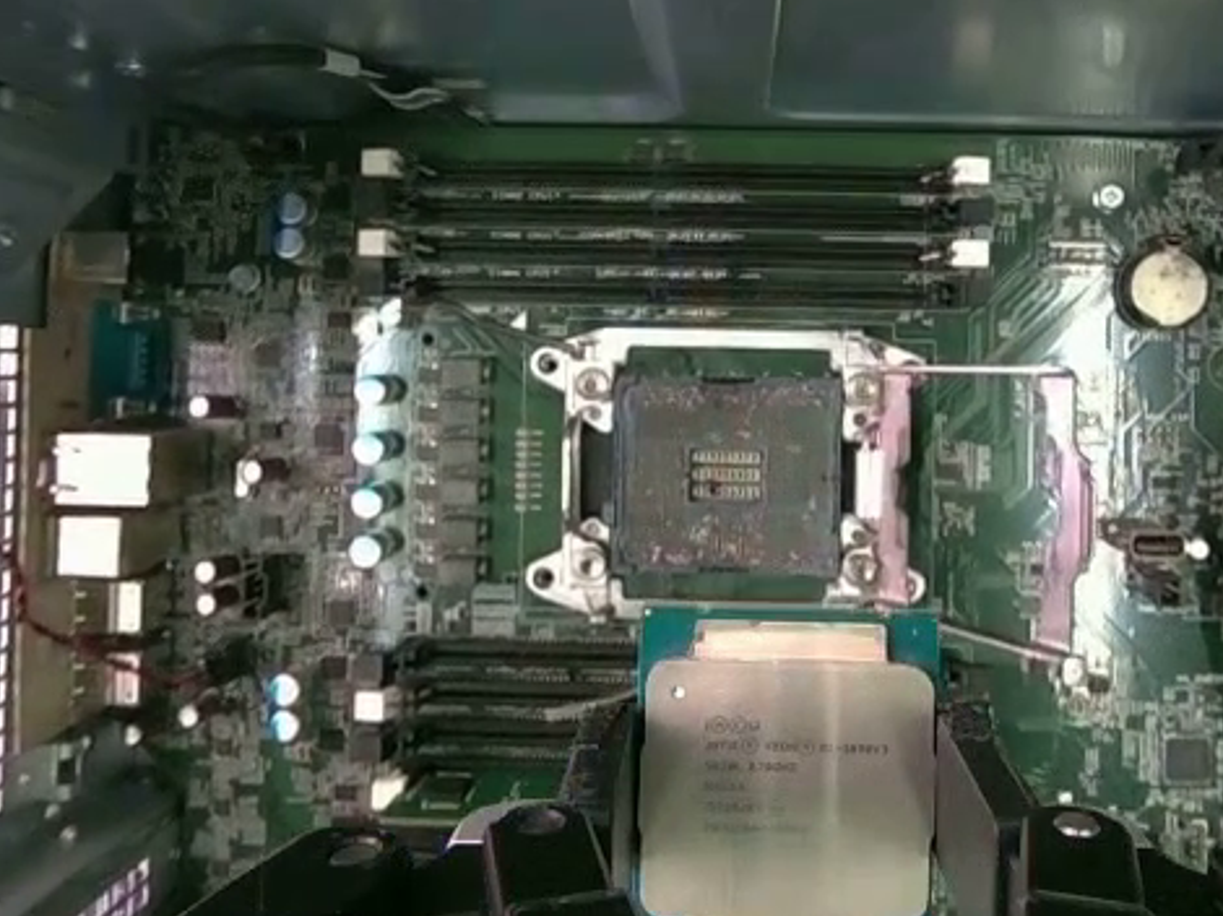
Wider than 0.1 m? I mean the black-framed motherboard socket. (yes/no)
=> No
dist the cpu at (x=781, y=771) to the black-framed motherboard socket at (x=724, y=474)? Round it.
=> 0.12 m
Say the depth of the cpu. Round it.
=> 0.15 m
